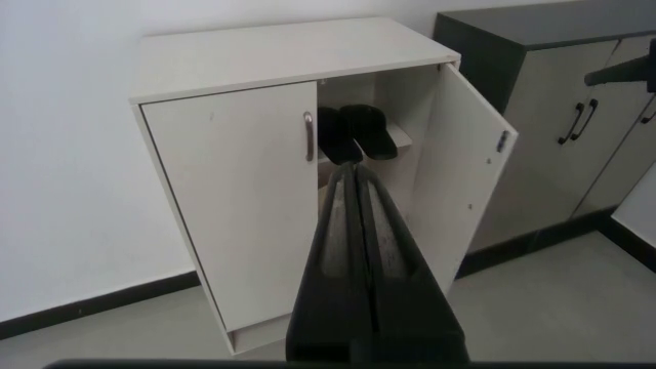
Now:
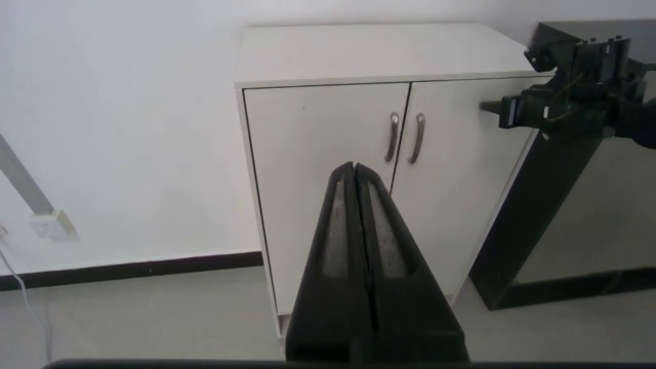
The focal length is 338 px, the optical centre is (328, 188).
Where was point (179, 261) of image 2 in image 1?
[112, 295]
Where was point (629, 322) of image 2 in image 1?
[551, 274]
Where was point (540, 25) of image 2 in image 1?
[439, 15]
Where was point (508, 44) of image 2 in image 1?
[412, 36]
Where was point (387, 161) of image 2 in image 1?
[309, 161]
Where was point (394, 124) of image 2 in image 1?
[308, 123]
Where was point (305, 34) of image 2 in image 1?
[210, 39]
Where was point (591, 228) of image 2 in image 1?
[509, 196]
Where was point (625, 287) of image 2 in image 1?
[545, 244]
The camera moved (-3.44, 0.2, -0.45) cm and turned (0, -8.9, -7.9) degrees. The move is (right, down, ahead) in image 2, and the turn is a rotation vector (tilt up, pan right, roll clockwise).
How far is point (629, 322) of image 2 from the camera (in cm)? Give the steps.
Same point in image 1: (551, 274)
Lens distortion: small
With the camera's turn undone = (551, 274) rotated by (0, 8.9, 7.9) degrees = (619, 322)
Disparity in x = 619 - 629 = -10 px
Pixels from centre = 619 - 328 = 291 px
Depth = (focal length * move right - pixels from centre * move ahead) / disparity = (338 * (-3.44) - 291 * (-0.45)) / (-10) = (-1162.72 - (-130.95)) / (-10) = -1031.77 / (-10) = 103.2 cm
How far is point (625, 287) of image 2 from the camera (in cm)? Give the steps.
Same point in image 1: (545, 244)
Lens distortion: small
With the camera's turn undone = (545, 244) rotated by (0, 8.9, 7.9) degrees = (616, 288)
Disparity in x = 616 - 625 = -9 px, too small to triangulate
Estimated depth ≈ 109.6 cm
